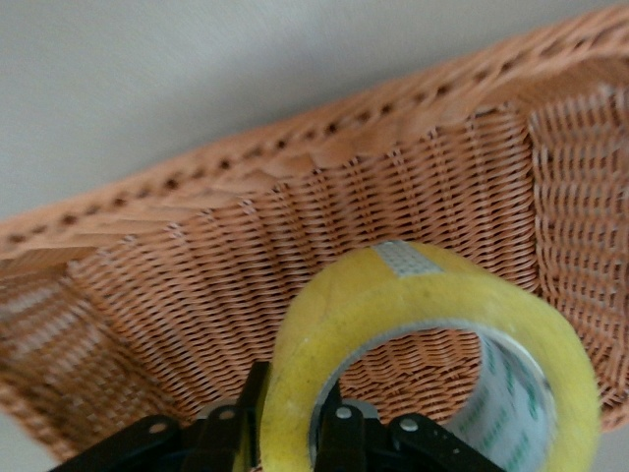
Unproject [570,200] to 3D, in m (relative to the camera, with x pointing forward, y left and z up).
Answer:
(0.202, -0.136, 0.022)

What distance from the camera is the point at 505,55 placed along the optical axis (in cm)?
13.3

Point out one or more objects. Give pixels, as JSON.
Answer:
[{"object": "tape", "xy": [431, 335]}]

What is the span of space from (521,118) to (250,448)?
20.0 centimetres

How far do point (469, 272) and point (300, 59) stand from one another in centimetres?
13.5

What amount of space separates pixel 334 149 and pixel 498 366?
124 mm

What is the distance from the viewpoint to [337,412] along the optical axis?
0.118 meters

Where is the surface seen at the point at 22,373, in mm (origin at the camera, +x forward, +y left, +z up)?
(200, 157, -70)

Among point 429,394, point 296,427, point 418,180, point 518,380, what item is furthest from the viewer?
point 429,394

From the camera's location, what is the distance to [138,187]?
0.151 meters

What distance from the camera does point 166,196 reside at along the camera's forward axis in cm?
15.3

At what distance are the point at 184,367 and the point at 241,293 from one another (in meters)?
0.076

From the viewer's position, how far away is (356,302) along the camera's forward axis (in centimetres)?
11.6

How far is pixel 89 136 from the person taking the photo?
7.87 inches

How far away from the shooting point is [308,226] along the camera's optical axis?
22.2cm

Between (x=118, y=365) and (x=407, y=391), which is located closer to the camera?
(x=118, y=365)

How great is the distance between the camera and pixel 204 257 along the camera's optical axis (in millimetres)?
227

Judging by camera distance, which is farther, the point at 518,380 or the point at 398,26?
the point at 398,26
